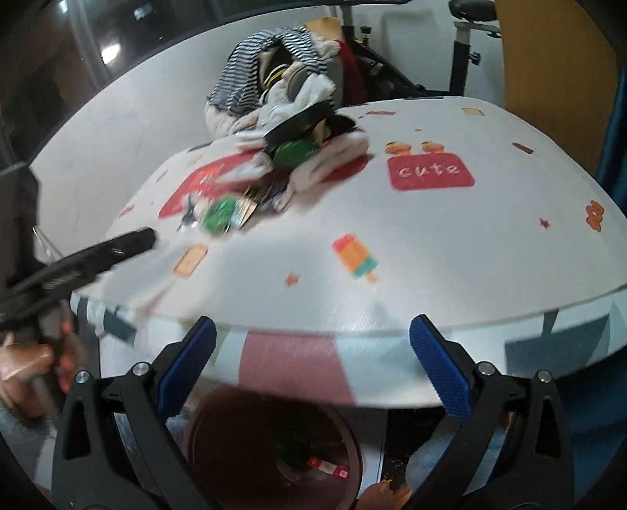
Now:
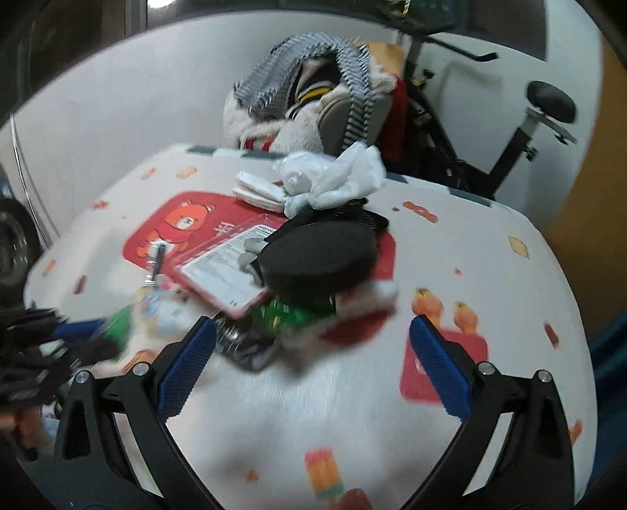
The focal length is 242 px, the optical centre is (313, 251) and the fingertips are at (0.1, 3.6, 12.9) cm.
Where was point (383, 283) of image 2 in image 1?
[351, 133]
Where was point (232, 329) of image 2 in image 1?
[257, 196]
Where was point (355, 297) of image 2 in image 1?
[333, 143]
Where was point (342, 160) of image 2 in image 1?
[303, 88]
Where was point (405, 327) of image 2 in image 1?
[383, 160]
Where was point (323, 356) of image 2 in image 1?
[327, 190]
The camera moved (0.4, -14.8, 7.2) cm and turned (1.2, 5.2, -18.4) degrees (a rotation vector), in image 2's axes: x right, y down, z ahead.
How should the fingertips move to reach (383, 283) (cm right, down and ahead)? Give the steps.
In image 1: (351, 133)
Lens distortion: too large to triangulate
Depth ≈ 20.3 cm
Right of the camera ≈ 6.0 cm
Down from the camera ≈ 2.8 cm
Offset = (right, down, depth) − fingertips = (6.0, 2.8, 20.3) − (0.1, 3.6, 12.9) = (5.9, -0.8, 7.4) cm
Would closing now pinch that exact spot? no
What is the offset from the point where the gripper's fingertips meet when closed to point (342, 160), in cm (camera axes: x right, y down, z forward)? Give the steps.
In image 1: (303, 88)
Lens distortion: too large to triangulate
Depth ≈ 26.1 cm
Right of the camera ≈ 3.2 cm
Down from the camera ≈ -10.3 cm
Offset = (right, down, depth) − fingertips = (3.2, -10.3, 26.1) − (0.1, 3.6, 12.9) = (3.1, -13.9, 13.2) cm
Would closing now pinch that exact spot? no
